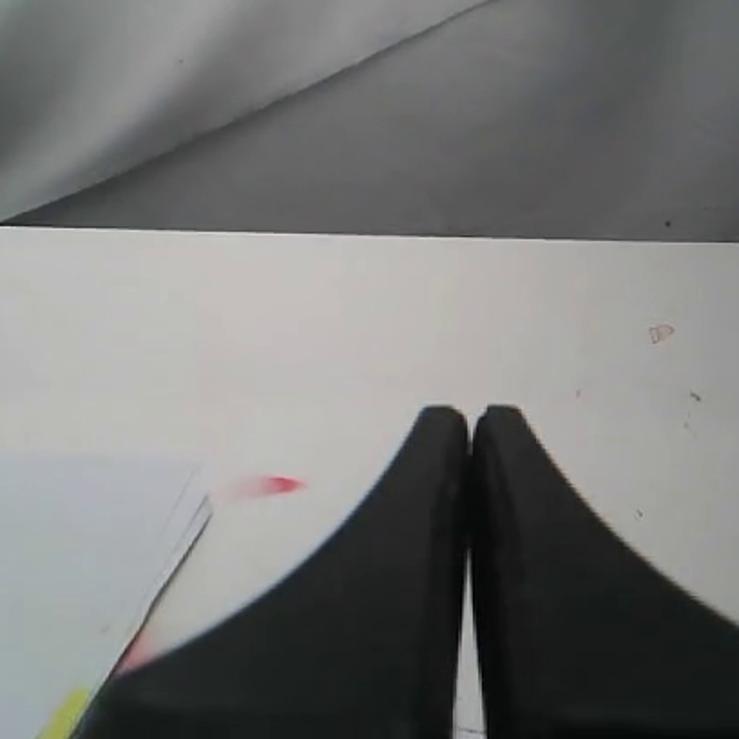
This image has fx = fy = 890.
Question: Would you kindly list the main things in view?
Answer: Gripper fingers, white surface, white paper-like item, grey fabric, red smear

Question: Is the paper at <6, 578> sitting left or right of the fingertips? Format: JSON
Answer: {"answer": "left"}

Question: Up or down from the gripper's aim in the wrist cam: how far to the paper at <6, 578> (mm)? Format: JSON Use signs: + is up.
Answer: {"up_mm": -192}

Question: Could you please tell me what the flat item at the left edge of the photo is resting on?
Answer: The white surface

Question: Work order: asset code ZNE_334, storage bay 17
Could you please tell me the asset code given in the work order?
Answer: ZNE_334

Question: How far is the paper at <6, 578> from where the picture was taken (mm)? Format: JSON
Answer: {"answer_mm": 395}

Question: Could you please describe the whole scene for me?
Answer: Two dark gripper fingers reach in from the bottom over a white surface with a red smear and a few small marks. A flat white, paper-like item with a bit of yellow at its lower edge lies at the left. Grey fabric hangs across the background.

